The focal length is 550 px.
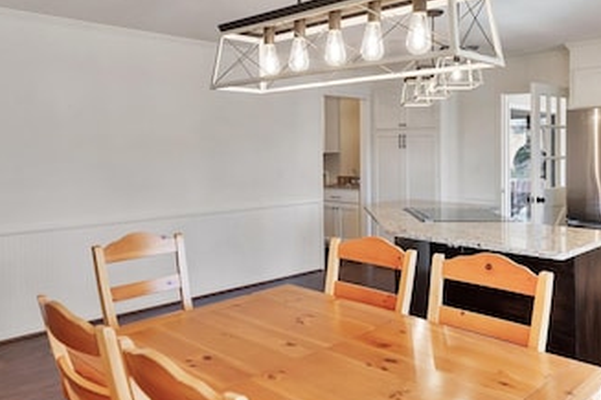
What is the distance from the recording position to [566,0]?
11.8ft

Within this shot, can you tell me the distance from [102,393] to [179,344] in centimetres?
46

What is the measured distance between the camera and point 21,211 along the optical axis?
4.03m

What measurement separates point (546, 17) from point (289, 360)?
3531mm

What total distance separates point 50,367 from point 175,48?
2.75 meters

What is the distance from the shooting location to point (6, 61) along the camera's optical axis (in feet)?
12.7

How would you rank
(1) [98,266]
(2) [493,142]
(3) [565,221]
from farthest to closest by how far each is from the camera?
(2) [493,142] → (3) [565,221] → (1) [98,266]

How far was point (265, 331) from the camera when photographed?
1.94 meters

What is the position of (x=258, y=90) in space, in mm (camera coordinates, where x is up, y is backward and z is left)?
(426, -2121, 163)

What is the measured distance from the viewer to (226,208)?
5279 mm

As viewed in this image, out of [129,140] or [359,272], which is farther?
[359,272]

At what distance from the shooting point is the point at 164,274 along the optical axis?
481cm

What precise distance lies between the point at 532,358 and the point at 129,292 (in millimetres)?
1576

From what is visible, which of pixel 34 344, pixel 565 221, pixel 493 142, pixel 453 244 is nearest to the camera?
pixel 453 244

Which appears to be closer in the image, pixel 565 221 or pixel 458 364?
pixel 458 364

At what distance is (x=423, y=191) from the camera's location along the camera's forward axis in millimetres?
6249

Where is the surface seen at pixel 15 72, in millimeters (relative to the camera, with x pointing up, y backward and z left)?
(920, -3923, 2038)

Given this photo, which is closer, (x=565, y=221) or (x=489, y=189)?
(x=565, y=221)

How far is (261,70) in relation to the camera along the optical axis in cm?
184

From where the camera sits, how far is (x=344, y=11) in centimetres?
161

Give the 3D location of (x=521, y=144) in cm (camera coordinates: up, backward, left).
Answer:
(61, -586, -236)

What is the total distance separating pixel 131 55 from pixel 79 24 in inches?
18.4

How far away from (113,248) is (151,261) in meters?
2.48
